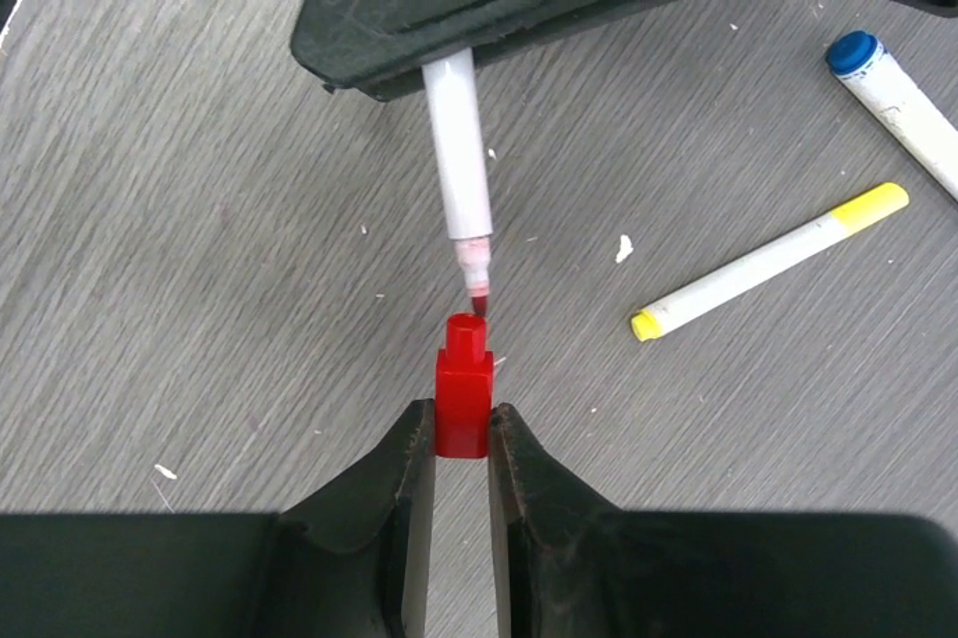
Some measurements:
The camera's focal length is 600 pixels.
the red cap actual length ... 34 millimeters.
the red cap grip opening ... 13 millimeters.
